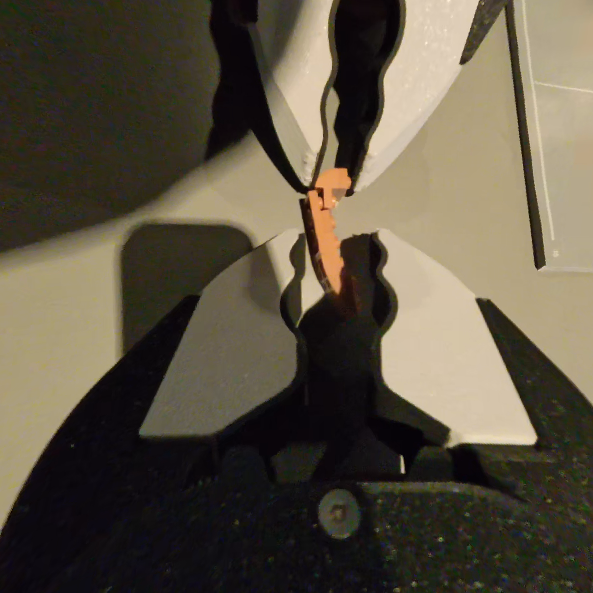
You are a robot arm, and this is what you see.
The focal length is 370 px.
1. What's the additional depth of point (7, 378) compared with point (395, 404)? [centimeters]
About 6 centimeters.
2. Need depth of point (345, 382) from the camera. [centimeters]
About 14 centimeters.
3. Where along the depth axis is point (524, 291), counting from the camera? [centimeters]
About 15 centimeters.
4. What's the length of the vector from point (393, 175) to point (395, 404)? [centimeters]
About 11 centimeters.
